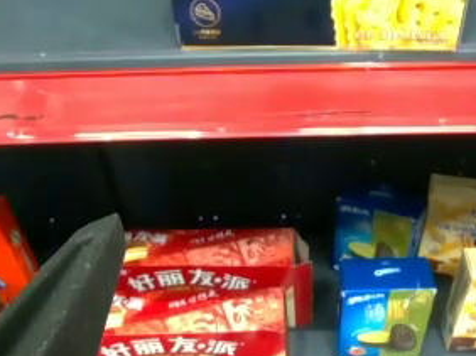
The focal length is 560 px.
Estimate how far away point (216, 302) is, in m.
0.571
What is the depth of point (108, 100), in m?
0.318
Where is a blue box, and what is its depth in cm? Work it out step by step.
Position in the image: (389, 285)
Edge pixels: (341, 312), (431, 312)
Span in pixels = 431 - 341 = 90 px
Physical span: about 9.7 cm
Distance = focal length * physical span / span in pixels = 560 * 9.7 / 90 = 60.4 cm
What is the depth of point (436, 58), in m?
0.323
